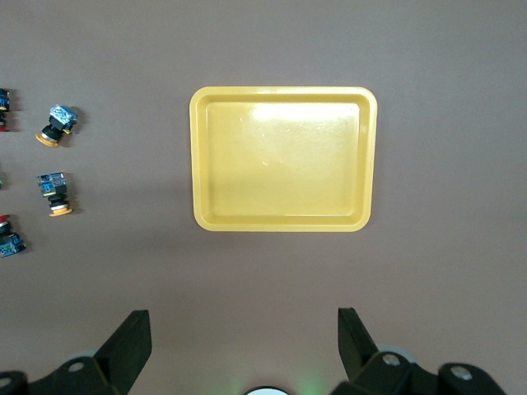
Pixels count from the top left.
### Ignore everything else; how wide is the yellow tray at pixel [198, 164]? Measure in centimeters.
I'd estimate 33 cm.

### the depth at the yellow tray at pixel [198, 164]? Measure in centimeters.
It's 59 cm away.

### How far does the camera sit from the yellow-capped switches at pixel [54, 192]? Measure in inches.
The yellow-capped switches at pixel [54, 192] sits about 23 in away.

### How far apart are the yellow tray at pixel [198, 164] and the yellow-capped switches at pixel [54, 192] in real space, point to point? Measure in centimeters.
My estimate is 28 cm.

